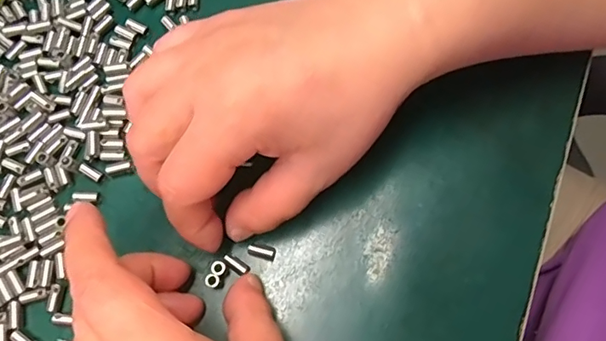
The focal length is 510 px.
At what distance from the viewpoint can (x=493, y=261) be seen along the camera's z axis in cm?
23.6

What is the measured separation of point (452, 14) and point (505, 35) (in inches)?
1.38

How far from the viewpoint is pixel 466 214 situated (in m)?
0.242

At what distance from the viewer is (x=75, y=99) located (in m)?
0.263

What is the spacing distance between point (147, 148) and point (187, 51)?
0.134ft

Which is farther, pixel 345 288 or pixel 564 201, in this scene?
pixel 564 201

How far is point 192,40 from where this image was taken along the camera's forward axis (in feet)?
0.651

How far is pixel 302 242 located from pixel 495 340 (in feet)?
0.318

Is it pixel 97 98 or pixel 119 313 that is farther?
pixel 97 98

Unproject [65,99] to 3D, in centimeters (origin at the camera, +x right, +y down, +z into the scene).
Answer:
(-12.3, -3.7, 26.4)

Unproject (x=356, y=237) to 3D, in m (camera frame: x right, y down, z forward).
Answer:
(0.025, 0.032, 0.241)

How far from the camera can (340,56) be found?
186 mm

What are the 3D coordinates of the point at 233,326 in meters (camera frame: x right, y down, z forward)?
(-0.028, 0.063, 0.203)

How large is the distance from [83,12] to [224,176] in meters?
0.157

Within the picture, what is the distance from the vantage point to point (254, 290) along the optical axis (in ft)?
0.719

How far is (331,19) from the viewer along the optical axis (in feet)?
0.636

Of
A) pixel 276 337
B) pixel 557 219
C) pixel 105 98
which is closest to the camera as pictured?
pixel 276 337

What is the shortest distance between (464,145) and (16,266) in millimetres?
222

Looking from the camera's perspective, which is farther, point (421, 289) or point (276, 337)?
point (421, 289)

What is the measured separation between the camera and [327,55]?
0.184 m

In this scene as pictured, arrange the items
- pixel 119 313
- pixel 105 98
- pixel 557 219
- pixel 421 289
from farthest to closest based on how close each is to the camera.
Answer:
1. pixel 557 219
2. pixel 105 98
3. pixel 421 289
4. pixel 119 313

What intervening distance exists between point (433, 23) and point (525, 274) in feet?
0.405

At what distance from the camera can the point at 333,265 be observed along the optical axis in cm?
23.8
